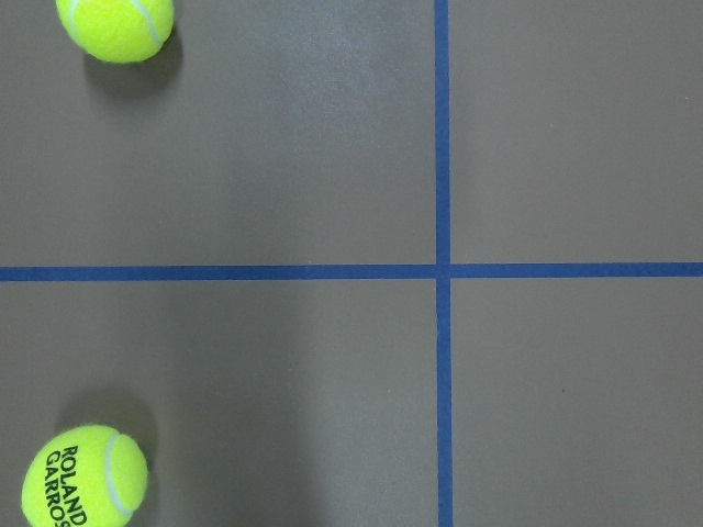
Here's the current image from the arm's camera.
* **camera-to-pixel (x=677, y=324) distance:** 36 cm
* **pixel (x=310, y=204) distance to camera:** 36 cm
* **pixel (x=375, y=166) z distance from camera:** 36 cm
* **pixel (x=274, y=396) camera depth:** 35 cm
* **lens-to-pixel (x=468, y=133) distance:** 36 cm
